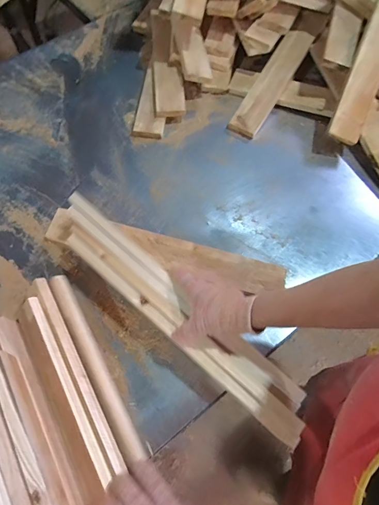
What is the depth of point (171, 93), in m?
0.86
